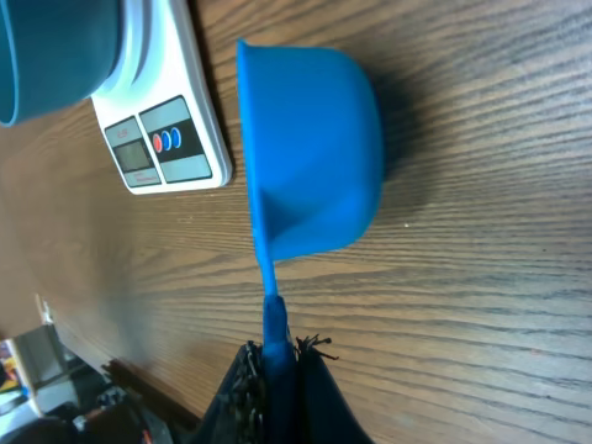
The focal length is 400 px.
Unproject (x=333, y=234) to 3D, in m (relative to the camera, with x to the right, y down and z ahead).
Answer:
(0.013, 0.004, 0.138)

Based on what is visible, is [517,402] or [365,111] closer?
[365,111]

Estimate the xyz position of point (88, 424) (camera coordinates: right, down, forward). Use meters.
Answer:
(-0.253, 0.247, 0.481)

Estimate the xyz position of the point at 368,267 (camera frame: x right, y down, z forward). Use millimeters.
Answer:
(38, 24, 212)

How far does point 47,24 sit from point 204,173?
0.115 m

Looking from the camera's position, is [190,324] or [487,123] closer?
[487,123]

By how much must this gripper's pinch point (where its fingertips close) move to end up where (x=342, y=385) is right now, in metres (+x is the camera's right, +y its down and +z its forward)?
(0.031, 0.071, 0.162)

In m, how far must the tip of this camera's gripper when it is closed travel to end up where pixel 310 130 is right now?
0.070

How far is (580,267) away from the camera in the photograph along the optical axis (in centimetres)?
14.4

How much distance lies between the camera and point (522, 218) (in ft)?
0.500

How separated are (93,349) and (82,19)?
2.214 ft

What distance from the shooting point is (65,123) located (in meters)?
0.471

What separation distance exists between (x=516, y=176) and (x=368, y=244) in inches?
3.12

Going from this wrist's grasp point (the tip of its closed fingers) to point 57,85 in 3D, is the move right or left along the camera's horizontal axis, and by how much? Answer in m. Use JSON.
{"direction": "left", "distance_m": 0.132}

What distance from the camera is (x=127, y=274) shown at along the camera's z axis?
1.555ft

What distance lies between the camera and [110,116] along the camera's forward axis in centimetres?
32.6

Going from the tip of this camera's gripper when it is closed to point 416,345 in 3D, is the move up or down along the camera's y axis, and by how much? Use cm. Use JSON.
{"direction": "down", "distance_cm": 2.9}

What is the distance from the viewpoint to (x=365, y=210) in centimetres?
13.5

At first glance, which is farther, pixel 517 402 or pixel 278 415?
pixel 517 402

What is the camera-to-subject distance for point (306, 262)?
0.245 m

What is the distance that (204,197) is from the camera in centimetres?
30.4

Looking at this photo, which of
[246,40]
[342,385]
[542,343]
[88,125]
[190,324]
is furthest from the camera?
[88,125]

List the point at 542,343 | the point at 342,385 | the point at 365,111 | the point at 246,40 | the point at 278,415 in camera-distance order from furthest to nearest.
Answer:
the point at 342,385
the point at 246,40
the point at 542,343
the point at 365,111
the point at 278,415

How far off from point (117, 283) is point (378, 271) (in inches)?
16.08

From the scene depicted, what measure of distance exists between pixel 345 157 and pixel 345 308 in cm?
12.9

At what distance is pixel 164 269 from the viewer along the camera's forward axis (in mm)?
394

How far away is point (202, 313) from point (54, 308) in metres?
0.684
